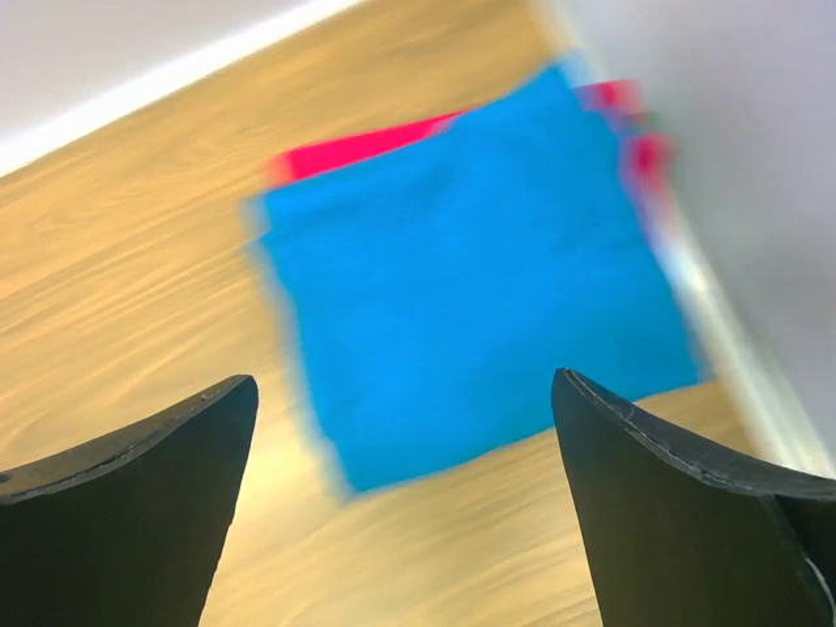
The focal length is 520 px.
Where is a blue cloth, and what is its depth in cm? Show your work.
Position in the image: (463, 264)
Edge pixels: (300, 343), (636, 219)
Size in pixels = sqrt((636 - 300)^2 + (343 - 219)^2) = 358 px
Actual size: about 22.8 cm
Distance = focal length * actual size / size in pixels = 520 * 22.8 / 358 = 33.1 cm
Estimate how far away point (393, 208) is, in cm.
34.2
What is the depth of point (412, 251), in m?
0.34
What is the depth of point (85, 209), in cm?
44.2
